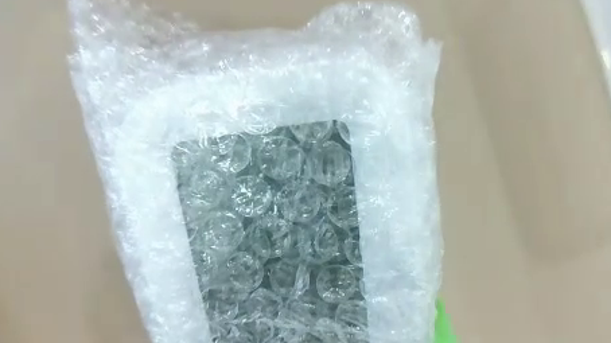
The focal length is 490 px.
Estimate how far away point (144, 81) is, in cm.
9.8
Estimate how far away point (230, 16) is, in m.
0.358
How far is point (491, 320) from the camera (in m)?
0.397
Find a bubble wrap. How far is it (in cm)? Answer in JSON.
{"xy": [268, 280], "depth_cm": 10.9}
